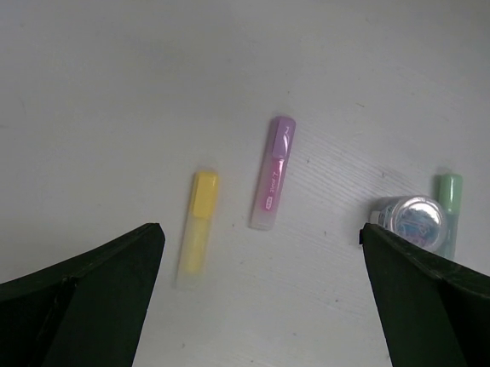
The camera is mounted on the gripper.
<question>Suppose someone exchanges the positions of the yellow highlighter seen at column 207, row 180 and the green highlighter seen at column 452, row 182; where would the yellow highlighter seen at column 207, row 180 sit relative to the green highlighter seen at column 452, row 182 in the photo, left or right?</question>
<answer>Right.</answer>
<question>Trimming a strip off just one side edge, which side, left or right, would you crop to cut out the yellow highlighter seen at column 207, row 180 but keep the purple highlighter seen at column 283, row 125?</question>
<answer>Left.</answer>
<question>From which side of the photo should a sideways-moving cover start so that the purple highlighter seen at column 283, row 125 stays visible longer than the green highlighter seen at column 452, row 182, right or left?</question>
<answer>Right.</answer>
<question>Compared with the green highlighter seen at column 452, row 182, does the purple highlighter seen at column 283, row 125 have more room between it and the photo's bottom edge?</question>
<answer>Yes.</answer>
